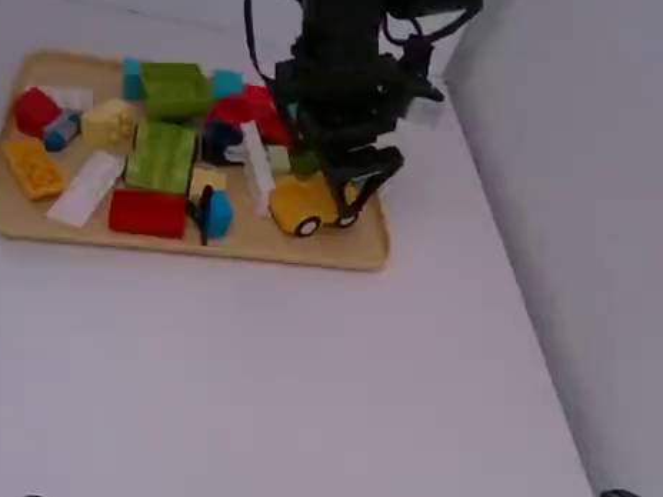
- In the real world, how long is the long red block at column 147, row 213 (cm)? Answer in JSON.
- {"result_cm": 6.4}
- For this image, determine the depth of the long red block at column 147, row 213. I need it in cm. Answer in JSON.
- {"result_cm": 49.5}
